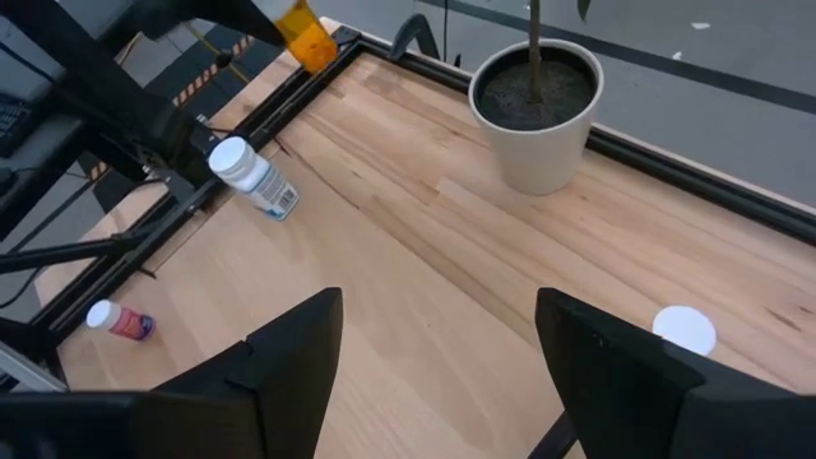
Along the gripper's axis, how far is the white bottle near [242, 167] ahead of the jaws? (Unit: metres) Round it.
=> 0.27
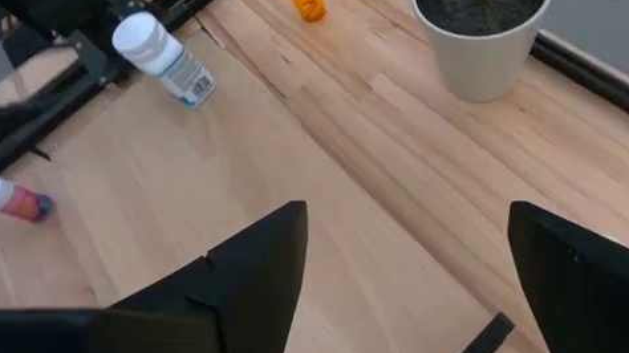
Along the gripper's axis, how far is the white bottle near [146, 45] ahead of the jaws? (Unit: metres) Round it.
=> 0.25
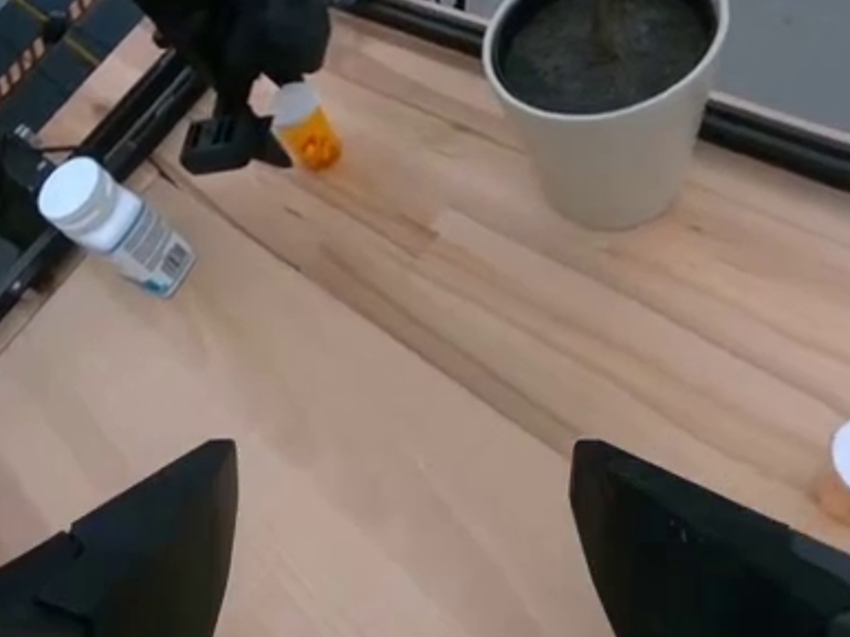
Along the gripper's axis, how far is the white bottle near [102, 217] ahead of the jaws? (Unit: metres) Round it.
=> 0.28
